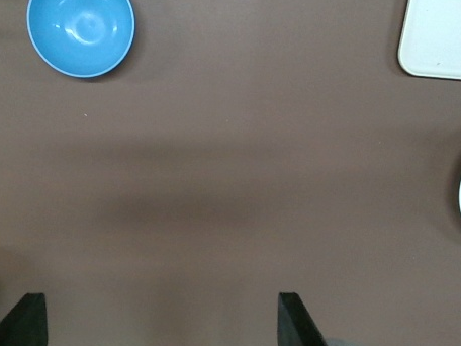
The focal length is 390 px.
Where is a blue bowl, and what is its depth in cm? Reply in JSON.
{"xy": [80, 11], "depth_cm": 51.9}
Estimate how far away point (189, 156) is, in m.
0.586
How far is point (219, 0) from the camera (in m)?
0.534
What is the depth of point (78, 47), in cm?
53.0
